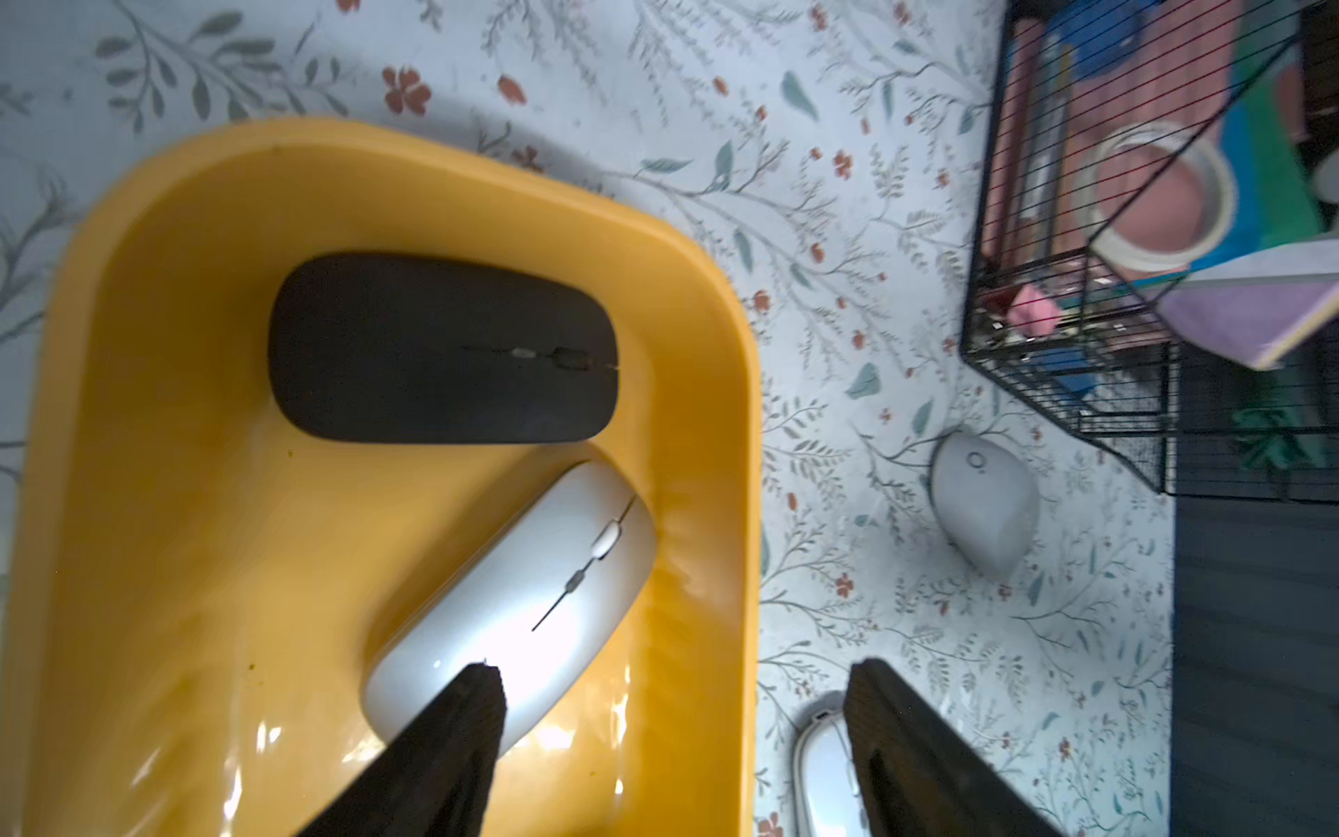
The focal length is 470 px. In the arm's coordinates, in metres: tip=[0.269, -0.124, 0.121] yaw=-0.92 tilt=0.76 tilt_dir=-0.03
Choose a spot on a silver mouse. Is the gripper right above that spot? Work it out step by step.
Silver mouse: pixel (522, 600)
Spot straight below the gripper: (556, 596)
Error right in the image ≈ -0.011 m
Error up in the image ≈ 0.000 m
Image right, in the arm's axes = (cos(yaw), sin(yaw)) = (cos(-0.92), sin(-0.92)) = (0.606, -0.796)
Image up, in the arm's axes = (-sin(yaw), cos(yaw)) = (0.796, 0.606)
Move = error right × image right + error up × image up = -0.011 × (0.606, -0.796) + 0.000 × (0.796, 0.606) = (-0.007, 0.009) m
Target = tip + move = (0.269, -0.124) + (-0.007, 0.009) = (0.262, -0.115) m
Distance to move = √((-0.007)² + 0.009²) = 0.011 m
Lined up (within 0.02 m)? 0.011 < 0.02, so yes
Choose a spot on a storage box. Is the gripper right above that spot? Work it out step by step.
Storage box: pixel (144, 506)
Spot straight below the gripper: (556, 596)
Error right in the image ≈ -0.098 m
Error up in the image ≈ 0.033 m
Image right, in the arm's axes = (cos(yaw), sin(yaw)) = (cos(-0.92), sin(-0.92)) = (0.606, -0.796)
Image up, in the arm's axes = (-sin(yaw), cos(yaw)) = (0.796, 0.606)
Move = error right × image right + error up × image up = -0.098 × (0.606, -0.796) + 0.033 × (0.796, 0.606) = (-0.033, 0.098) m
Target = tip + move = (0.269, -0.124) + (-0.033, 0.098) = (0.236, -0.026) m
Distance to move = √((-0.033)² + 0.098²) = 0.103 m
Lined up (within 0.02 m)? 0.103 ≥ 0.02, so no
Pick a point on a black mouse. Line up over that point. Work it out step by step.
Black mouse: pixel (433, 348)
Spot straight below the gripper: (556, 596)
Error right in the image ≈ -0.040 m
Error up in the image ≈ 0.076 m
Image right, in the arm's axes = (cos(yaw), sin(yaw)) = (cos(-0.92), sin(-0.92)) = (0.606, -0.796)
Image up, in the arm's axes = (-sin(yaw), cos(yaw)) = (0.796, 0.606)
Move = error right × image right + error up × image up = -0.040 × (0.606, -0.796) + 0.076 × (0.796, 0.606) = (0.036, 0.078) m
Target = tip + move = (0.269, -0.124) + (0.036, 0.078) = (0.305, -0.046) m
Distance to move = √(0.036² + 0.078²) = 0.086 m
Lined up before moving (within 0.02 m)? 0.086 ≥ 0.02, so no
